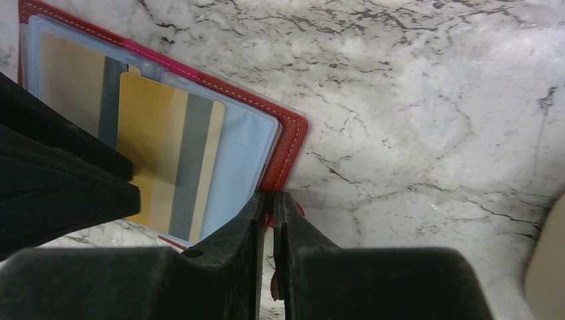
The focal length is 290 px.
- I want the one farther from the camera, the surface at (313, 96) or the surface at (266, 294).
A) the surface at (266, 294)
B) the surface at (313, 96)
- A
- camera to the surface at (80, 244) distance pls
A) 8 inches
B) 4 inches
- A
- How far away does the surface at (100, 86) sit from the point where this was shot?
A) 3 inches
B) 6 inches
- B
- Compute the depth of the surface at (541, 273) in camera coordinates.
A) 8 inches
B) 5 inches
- B
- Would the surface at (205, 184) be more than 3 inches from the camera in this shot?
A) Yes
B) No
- A
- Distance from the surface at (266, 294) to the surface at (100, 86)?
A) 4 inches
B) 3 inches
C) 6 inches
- C
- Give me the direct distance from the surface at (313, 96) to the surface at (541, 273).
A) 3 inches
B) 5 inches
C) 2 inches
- B
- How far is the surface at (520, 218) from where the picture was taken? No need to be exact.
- 5 inches.
